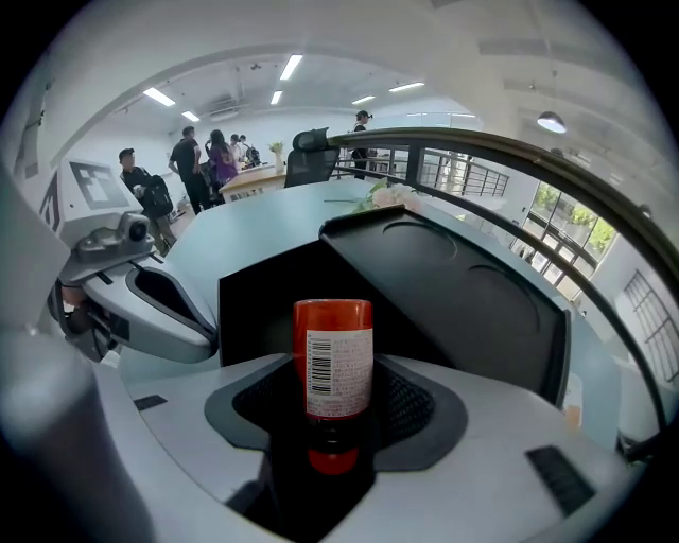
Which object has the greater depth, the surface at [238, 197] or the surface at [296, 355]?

the surface at [238, 197]

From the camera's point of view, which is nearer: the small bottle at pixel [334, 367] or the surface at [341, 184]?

the small bottle at pixel [334, 367]

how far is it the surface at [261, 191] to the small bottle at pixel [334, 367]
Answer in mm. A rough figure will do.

1489 mm

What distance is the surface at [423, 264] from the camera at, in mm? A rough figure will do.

130 mm

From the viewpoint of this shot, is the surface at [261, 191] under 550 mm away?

no

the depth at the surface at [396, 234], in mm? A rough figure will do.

168 mm

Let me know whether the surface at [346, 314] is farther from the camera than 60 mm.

yes

